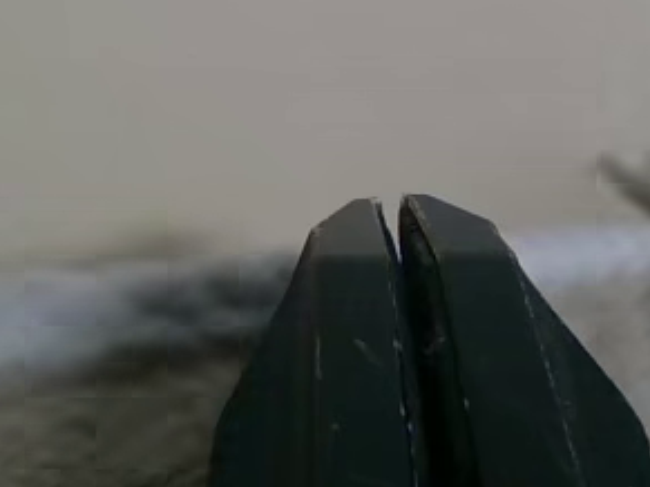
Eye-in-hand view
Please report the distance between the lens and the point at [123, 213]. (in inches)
4.1 inches.
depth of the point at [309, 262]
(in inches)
3.3 inches.
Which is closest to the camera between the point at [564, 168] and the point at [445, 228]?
The point at [445, 228].
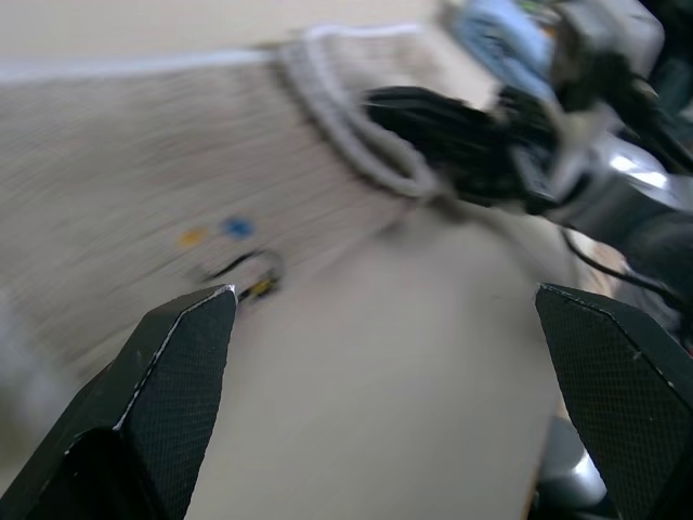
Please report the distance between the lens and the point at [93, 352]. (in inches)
4.5 inches.
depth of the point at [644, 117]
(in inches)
7.1 inches.
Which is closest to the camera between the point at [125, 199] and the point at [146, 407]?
The point at [146, 407].
